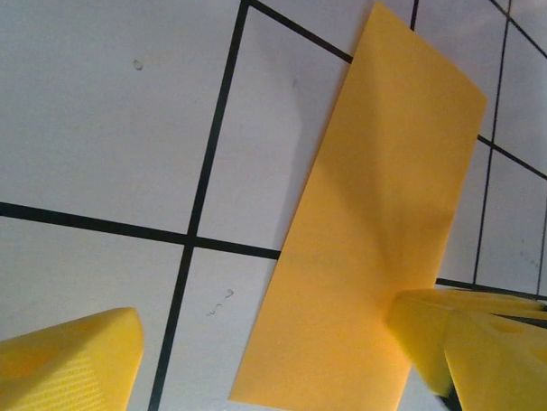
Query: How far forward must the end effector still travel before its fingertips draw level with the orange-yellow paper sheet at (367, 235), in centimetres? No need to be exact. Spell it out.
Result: Nine centimetres
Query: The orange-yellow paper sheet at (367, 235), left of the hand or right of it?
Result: Right
